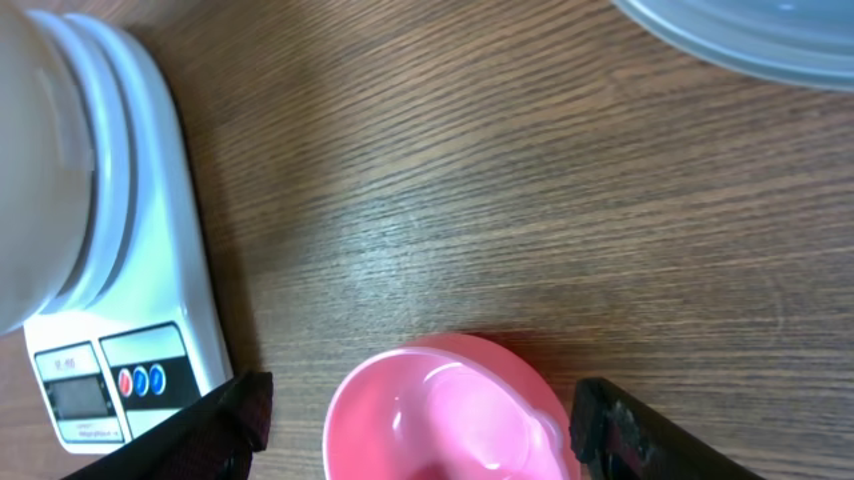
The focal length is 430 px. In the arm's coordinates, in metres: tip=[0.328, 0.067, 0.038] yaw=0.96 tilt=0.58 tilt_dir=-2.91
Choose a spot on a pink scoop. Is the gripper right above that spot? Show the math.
Pink scoop: pixel (434, 419)
Going straight down, the gripper lands at: (469, 358)
Gap right in the picture ≈ -0.019 m
Gap up in the picture ≈ -0.028 m
Picture right, in the arm's axes = (cos(yaw), sin(yaw)) = (cos(0.96), sin(0.96)) = (0.574, 0.819)
Picture up, in the arm's axes = (-sin(yaw), cos(yaw)) = (-0.819, 0.574)
Move = gap right × picture right + gap up × picture up = -0.019 × (0.574, 0.819) + (-0.028) × (-0.819, 0.574) = (0.012, -0.032) m
Goal = tip + move = (0.328, 0.067) + (0.012, -0.032) = (0.340, 0.035) m
Distance to move = √(0.012² + (-0.032)²) = 0.034 m
Lined up (within 0.02 m)? 0.034 ≥ 0.02, so no
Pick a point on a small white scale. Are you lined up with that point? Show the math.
Small white scale: pixel (128, 358)
Going straight down, the gripper lands at: (469, 358)
Gap right in the picture ≈ -0.170 m
Gap up in the picture ≈ -0.027 m
Picture right, in the arm's axes = (cos(yaw), sin(yaw)) = (cos(0.96), sin(0.96)) = (0.574, 0.819)
Picture up, in the arm's axes = (-sin(yaw), cos(yaw)) = (-0.819, 0.574)
Move = gap right × picture right + gap up × picture up = -0.170 × (0.574, 0.819) + (-0.027) × (-0.819, 0.574) = (-0.075, -0.155) m
Goal = tip + move = (0.328, 0.067) + (-0.075, -0.155) = (0.253, -0.088) m
Distance to move = √((-0.075)² + (-0.155)²) = 0.172 m
Lined up (within 0.02 m)? 0.172 ≥ 0.02, so no
